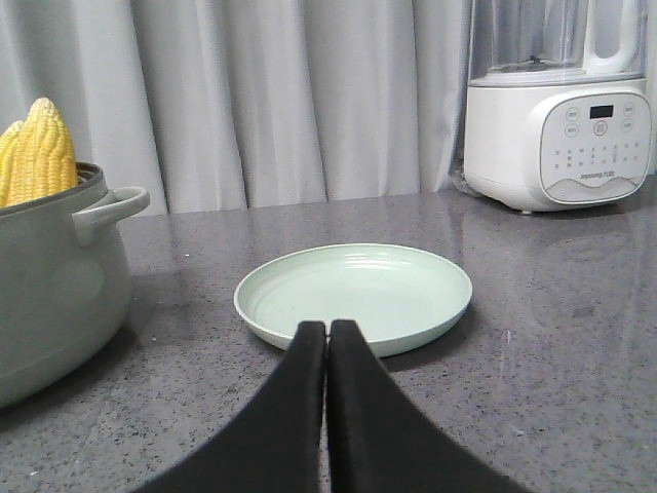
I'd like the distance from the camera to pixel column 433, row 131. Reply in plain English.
Seen from the camera, pixel column 433, row 131 lies at a depth of 0.826 m.
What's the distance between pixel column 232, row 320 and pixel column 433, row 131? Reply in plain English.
distance from pixel column 232, row 320 to pixel column 433, row 131 is roughly 0.512 m
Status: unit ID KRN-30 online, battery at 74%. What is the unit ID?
KRN-30
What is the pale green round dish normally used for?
holding or serving food
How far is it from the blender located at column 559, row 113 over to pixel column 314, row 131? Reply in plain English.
The Euclidean distance from the blender located at column 559, row 113 to pixel column 314, row 131 measures 0.352 m.
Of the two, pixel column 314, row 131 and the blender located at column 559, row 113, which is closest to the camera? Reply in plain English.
Looking at pixel column 314, row 131 and the blender located at column 559, row 113, the camera sits closer to the blender located at column 559, row 113.
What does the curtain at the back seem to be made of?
fabric
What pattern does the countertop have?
fine speckles
